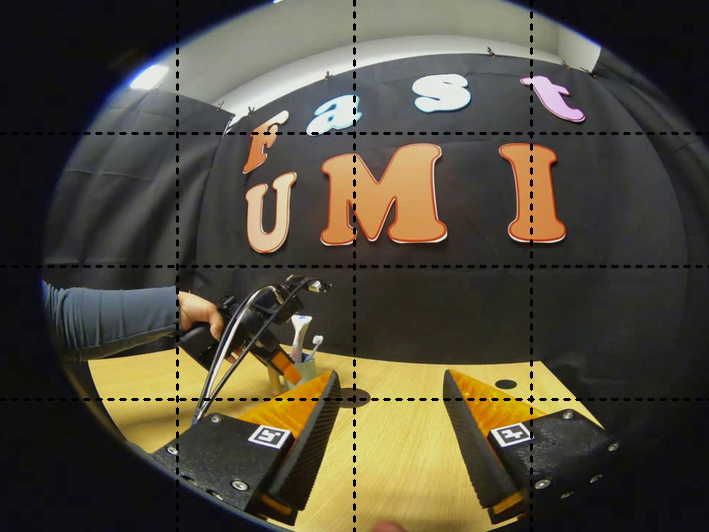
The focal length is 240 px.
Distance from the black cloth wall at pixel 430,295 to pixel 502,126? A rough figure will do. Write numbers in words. fifty-six centimetres
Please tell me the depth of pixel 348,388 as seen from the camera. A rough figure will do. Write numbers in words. forty-eight centimetres
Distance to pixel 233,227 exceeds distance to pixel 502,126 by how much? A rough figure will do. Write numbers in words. fifty centimetres
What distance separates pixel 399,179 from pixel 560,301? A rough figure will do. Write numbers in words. fifty-four centimetres
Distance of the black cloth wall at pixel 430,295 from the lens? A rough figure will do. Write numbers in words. fifty-six centimetres
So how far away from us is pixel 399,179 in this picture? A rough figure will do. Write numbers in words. fifty-seven centimetres
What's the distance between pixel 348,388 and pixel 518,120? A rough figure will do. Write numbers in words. eighty-nine centimetres
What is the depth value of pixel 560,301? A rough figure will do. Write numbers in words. forty centimetres
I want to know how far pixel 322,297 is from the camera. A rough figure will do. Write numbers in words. seventy-one centimetres
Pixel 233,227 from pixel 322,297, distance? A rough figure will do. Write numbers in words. fifty-six centimetres
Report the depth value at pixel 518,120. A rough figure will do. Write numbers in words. forty centimetres
